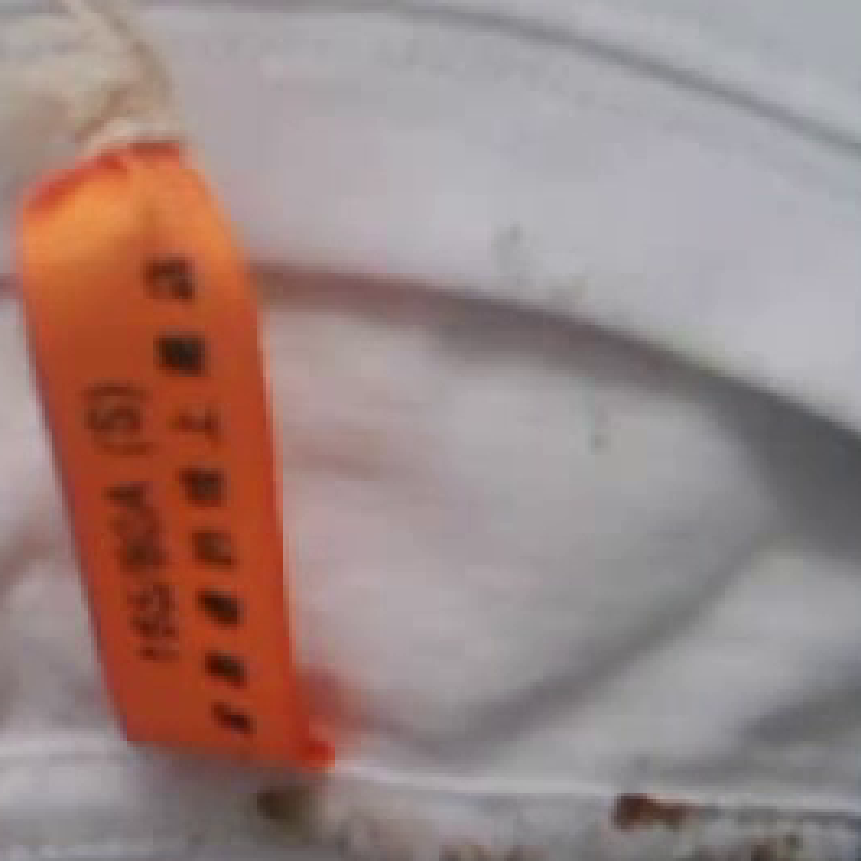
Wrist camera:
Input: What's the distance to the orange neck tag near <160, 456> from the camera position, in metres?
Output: 0.096
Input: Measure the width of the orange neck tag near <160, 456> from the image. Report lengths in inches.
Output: 0.5
